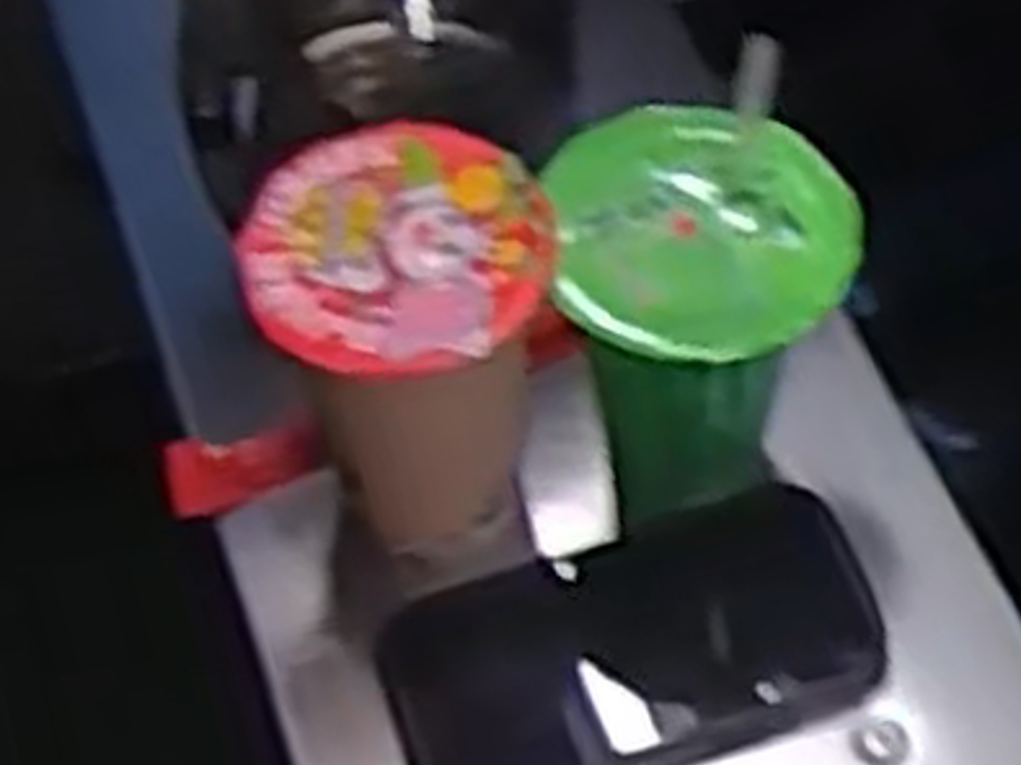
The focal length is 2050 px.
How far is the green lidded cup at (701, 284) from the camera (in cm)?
65.4
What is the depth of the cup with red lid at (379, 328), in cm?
65.6
